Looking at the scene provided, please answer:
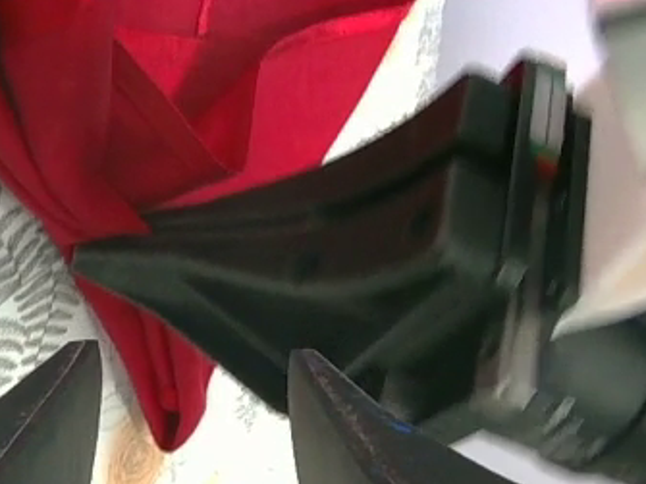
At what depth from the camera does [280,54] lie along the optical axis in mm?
304

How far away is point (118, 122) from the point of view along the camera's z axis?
19.0cm

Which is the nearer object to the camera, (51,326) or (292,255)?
(292,255)

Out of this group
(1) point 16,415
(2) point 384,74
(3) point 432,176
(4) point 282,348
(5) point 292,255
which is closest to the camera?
(1) point 16,415

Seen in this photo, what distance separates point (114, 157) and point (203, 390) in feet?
0.380

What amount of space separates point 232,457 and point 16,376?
0.591ft

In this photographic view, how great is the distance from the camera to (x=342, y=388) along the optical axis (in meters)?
0.118

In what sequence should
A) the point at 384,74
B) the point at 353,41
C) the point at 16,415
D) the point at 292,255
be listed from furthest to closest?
the point at 384,74 → the point at 353,41 → the point at 292,255 → the point at 16,415

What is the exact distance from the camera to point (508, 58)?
1.910 ft

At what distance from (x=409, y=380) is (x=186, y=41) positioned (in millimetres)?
140

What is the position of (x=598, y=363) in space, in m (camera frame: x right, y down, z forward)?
(0.058, 0.026, 0.172)

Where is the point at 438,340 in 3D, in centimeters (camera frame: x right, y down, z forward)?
(2.4, 2.1, 16.5)

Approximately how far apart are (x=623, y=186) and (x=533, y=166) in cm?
1.8

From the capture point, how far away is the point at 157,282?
0.669 ft

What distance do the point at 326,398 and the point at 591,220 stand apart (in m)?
0.069

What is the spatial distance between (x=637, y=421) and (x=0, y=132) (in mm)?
157

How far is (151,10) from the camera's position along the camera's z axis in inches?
9.19

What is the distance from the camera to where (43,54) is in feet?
0.529

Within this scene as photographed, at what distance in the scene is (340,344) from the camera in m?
0.187

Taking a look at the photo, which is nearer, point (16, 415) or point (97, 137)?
point (16, 415)

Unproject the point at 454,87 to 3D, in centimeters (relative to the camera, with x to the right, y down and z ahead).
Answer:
(2.7, -3.2, 16.7)

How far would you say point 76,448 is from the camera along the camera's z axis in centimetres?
11.7

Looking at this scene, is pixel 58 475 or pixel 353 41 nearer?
pixel 58 475
